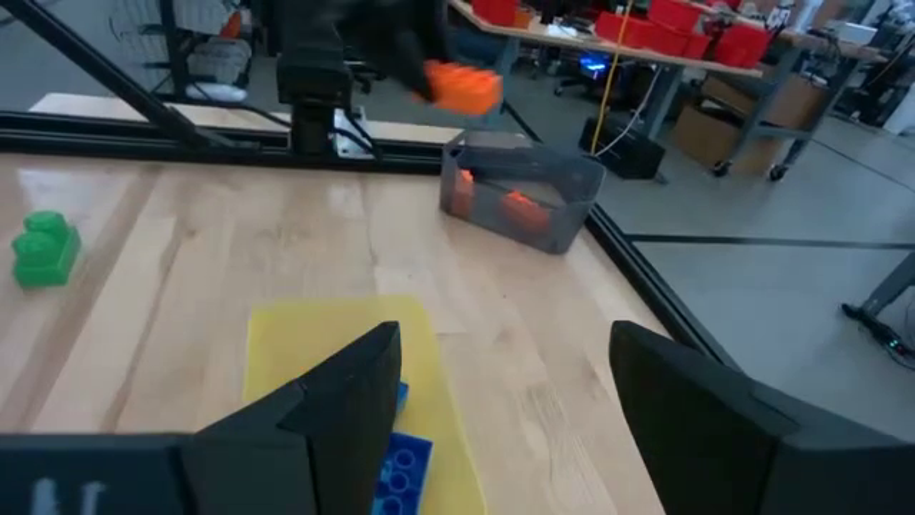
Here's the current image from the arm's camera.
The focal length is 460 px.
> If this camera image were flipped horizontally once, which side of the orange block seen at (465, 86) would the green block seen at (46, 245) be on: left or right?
right
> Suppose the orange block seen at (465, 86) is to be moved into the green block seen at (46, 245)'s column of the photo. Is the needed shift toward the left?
yes
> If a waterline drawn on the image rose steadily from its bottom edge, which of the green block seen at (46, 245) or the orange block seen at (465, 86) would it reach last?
the orange block
